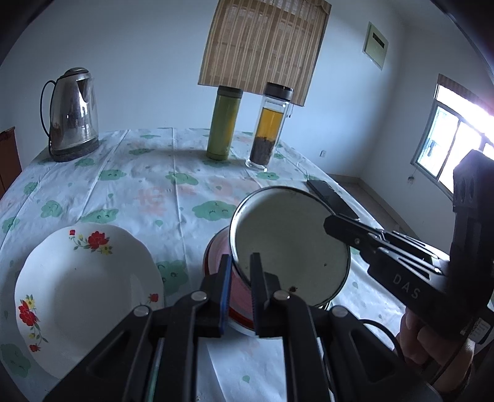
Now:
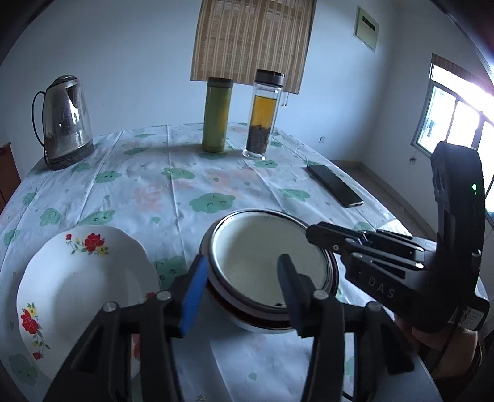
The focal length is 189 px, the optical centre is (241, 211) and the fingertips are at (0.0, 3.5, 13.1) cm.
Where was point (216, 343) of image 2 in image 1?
[213, 347]
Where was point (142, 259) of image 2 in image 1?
[147, 261]
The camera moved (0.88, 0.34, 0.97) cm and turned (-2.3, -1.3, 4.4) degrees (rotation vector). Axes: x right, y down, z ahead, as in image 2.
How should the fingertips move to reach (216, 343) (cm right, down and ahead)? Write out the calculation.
In image 1: (213, 347)
Lens distortion: large, but it mostly cancels out here
Corrected for the turn = (213, 347) rotated by (2.3, 1.3, -4.4) degrees = (228, 337)
Shift in x = 228 − 216 = 12 px
Pixels from centre = 228 − 241 = -13 px
Depth = (focal length × move right − pixels from centre × move ahead) ÷ shift = (189 × 0.88 − (-13) × 0.97) ÷ 12 = (166.32 − (-12.61)) ÷ 12 = 178.93 ÷ 12 = 14.9 cm
Right of the camera ≈ -2.4 cm
Down from the camera ≈ 12.8 cm
From the fingertips = (right, down, depth) − fingertips = (-2.4, 12.8, 14.9) − (0.0, 3.5, 13.1) = (-2.4, 9.3, 1.8) cm
Between the fingers? no
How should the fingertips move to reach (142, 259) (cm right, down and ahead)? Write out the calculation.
In image 1: (147, 261)
Lens distortion: too large to triangulate
Depth ≈ 15.2 cm
Right of the camera ≈ -9.0 cm
Down from the camera ≈ 4.4 cm
From the fingertips = (right, down, depth) − fingertips = (-9.0, 4.4, 15.2) − (0.0, 3.5, 13.1) = (-9.0, 0.9, 2.1) cm
Between the fingers? no
